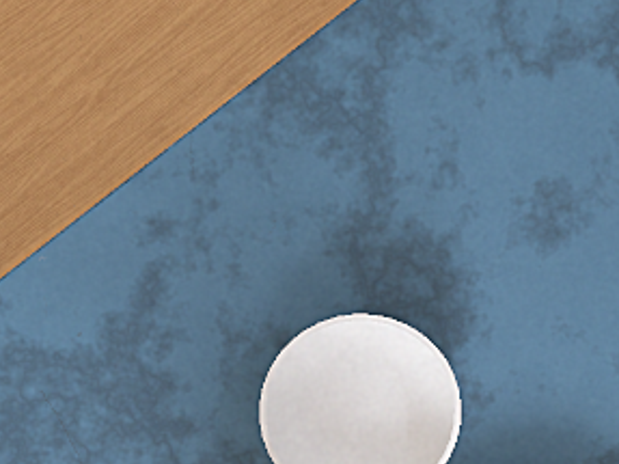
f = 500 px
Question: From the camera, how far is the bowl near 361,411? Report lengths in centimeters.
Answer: Estimated at 24.6 centimeters.

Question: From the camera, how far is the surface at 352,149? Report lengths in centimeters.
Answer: Estimated at 25.4 centimeters.

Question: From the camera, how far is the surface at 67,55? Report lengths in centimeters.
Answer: Estimated at 101.1 centimeters.

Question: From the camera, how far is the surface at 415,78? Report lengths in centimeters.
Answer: Estimated at 25.2 centimeters.

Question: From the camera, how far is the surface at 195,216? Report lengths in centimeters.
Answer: Estimated at 26.0 centimeters.

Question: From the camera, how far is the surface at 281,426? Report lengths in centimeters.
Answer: Estimated at 23.9 centimeters.

